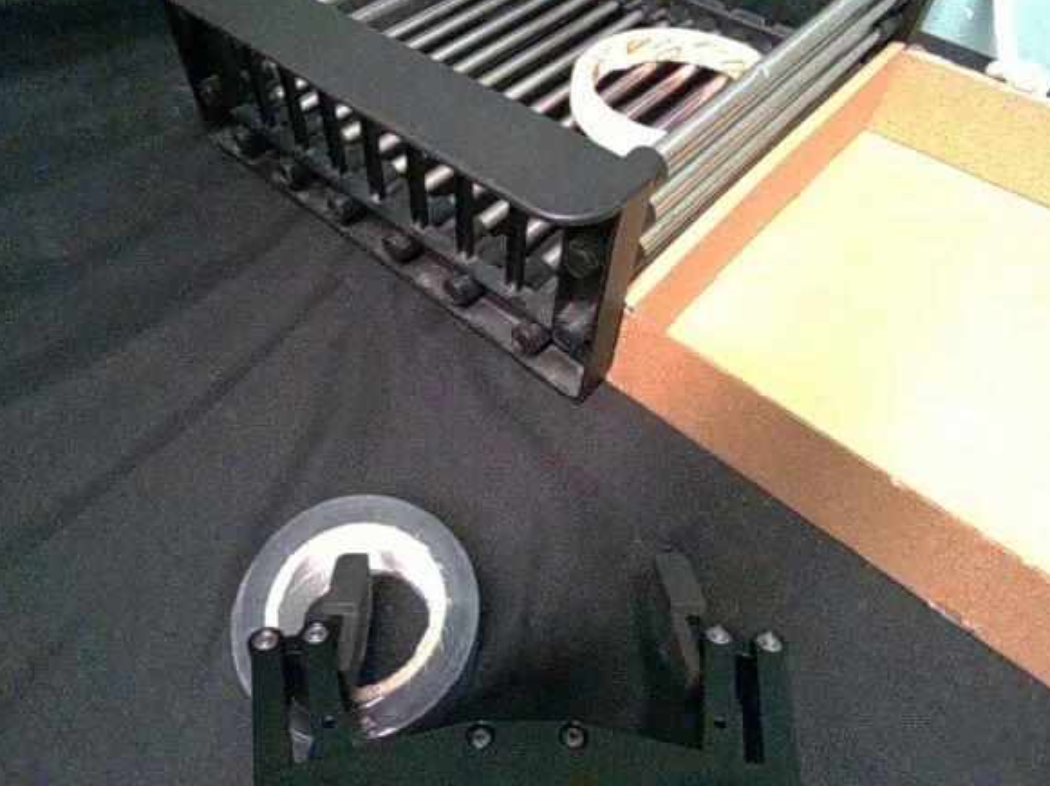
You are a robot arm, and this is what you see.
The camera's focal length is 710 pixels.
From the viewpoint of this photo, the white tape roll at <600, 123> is 29.1 centimetres away.
